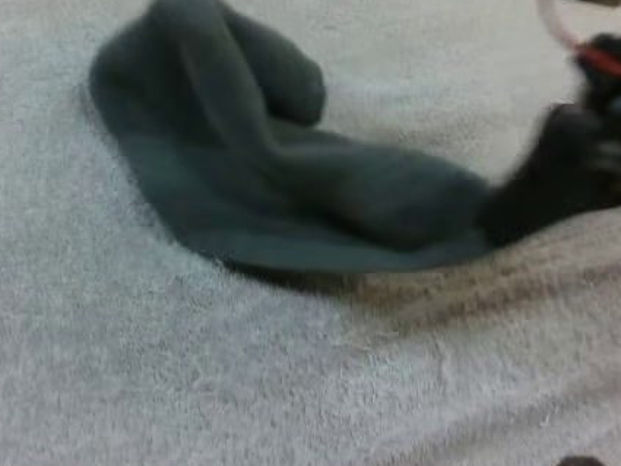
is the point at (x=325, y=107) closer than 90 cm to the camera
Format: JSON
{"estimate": true}
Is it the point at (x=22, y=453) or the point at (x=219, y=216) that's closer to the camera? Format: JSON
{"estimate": "point at (x=22, y=453)"}
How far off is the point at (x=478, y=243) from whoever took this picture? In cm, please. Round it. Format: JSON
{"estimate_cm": 44}
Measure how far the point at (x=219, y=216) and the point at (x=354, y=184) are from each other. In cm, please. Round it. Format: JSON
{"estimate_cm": 8}
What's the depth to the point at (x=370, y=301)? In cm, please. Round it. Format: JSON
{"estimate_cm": 48}
